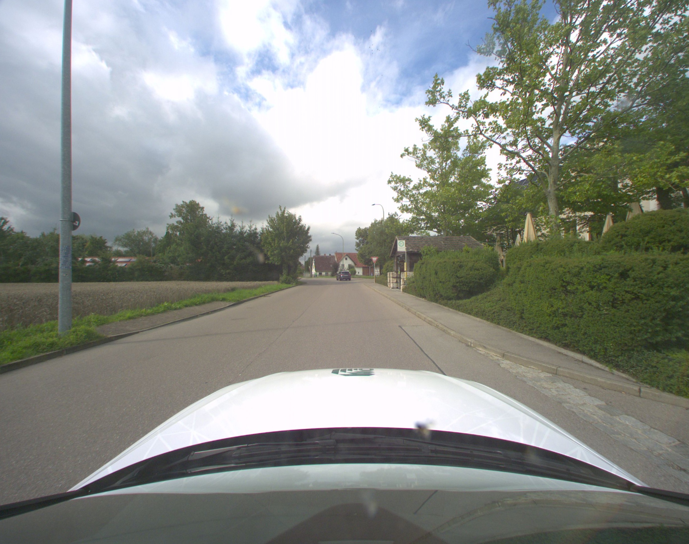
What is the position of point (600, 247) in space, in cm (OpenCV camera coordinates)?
(470, -42, 482)

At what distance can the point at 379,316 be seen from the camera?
338 inches

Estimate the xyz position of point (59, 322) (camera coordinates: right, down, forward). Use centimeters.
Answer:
(-699, 125, 622)

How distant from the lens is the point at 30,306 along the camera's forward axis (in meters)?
6.60

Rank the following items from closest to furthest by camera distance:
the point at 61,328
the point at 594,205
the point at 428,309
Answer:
the point at 61,328 → the point at 428,309 → the point at 594,205

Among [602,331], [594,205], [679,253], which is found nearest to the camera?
[602,331]

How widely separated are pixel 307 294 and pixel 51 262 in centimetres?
3503

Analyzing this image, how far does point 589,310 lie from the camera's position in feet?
12.1

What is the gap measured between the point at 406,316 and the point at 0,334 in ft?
31.0

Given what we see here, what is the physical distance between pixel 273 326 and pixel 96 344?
12.7 ft

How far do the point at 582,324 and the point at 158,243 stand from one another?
81.2 metres

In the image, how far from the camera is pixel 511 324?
5667 mm

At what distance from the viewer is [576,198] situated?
9.53 meters

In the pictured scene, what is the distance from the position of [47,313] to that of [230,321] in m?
4.19

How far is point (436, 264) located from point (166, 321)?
960 cm

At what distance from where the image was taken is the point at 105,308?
8367 mm

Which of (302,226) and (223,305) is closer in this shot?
(223,305)

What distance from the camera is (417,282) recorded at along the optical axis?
12.5 m

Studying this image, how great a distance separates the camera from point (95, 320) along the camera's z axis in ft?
23.2

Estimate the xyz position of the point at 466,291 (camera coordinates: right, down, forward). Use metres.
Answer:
(4.09, 0.73, 9.01)

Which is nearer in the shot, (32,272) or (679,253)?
(679,253)

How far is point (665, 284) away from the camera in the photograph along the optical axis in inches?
124

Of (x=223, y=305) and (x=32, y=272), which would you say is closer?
(x=223, y=305)
